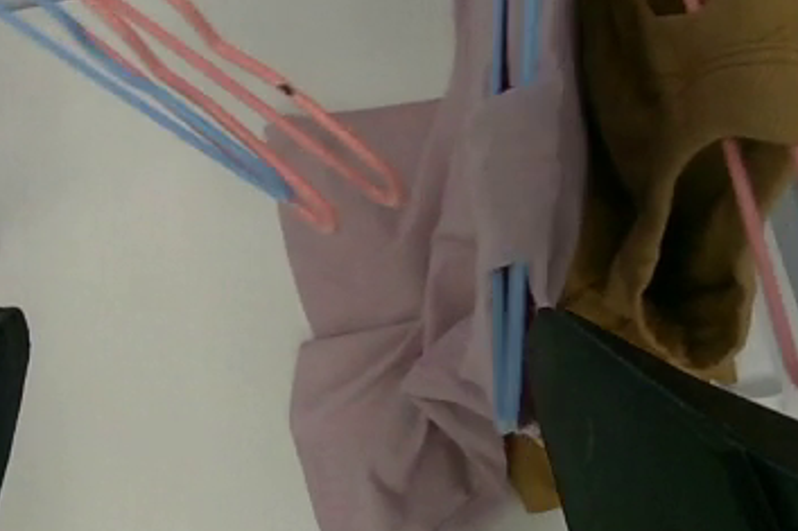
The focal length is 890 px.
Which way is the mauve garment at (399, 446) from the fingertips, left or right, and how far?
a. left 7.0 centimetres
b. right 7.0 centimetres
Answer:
b. right 7.0 centimetres
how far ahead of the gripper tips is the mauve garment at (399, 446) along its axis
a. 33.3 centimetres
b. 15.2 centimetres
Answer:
b. 15.2 centimetres
